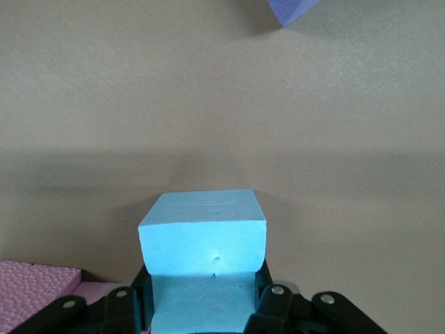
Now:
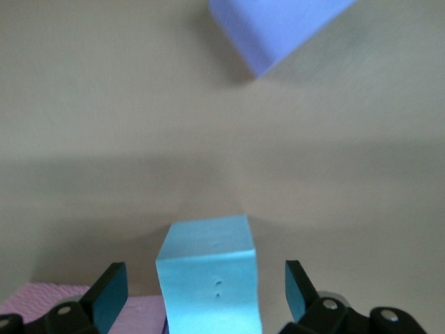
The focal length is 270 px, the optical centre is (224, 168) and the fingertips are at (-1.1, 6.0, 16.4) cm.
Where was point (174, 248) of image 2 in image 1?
[164, 214]
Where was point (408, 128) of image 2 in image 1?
out of view
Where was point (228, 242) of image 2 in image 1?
[231, 211]
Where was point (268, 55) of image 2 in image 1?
out of view
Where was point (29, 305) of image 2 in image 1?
out of view
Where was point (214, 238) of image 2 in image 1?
[214, 206]
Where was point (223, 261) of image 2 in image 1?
[225, 228]
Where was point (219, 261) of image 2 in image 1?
[219, 227]
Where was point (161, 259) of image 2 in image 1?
[146, 224]
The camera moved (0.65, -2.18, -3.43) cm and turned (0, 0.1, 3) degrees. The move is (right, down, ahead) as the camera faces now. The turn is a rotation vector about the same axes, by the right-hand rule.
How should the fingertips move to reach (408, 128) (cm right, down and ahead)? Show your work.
Match in image 1: out of view, so can't triangulate
Depth by eye ≈ 20.6 cm
Right of the camera ≈ 14.2 cm
Down from the camera ≈ -3.1 cm
Offset = (right, down, depth) − fingertips = (14.2, -3.1, 20.6) − (-1.1, 6.0, 16.4) = (15.3, -9.1, 4.2) cm
Would closing now pinch that exact spot? no
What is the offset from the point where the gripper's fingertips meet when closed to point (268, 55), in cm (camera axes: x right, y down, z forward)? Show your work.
Match in image 1: out of view, so can't triangulate
Depth by eye ≈ 14.4 cm
Right of the camera = (x − centre x) × depth / focal length = (268 − 224) × 14.4 / 270 = 2.3 cm
Down from the camera = (y − centre y) × depth / focal length = (55 − 168) × 14.4 / 270 = -6.0 cm
Offset = (right, down, depth) − fingertips = (2.3, -6.0, 14.4) − (-1.1, 6.0, 16.4) = (3.4, -12.0, -2.0) cm
Would closing now pinch that exact spot? no
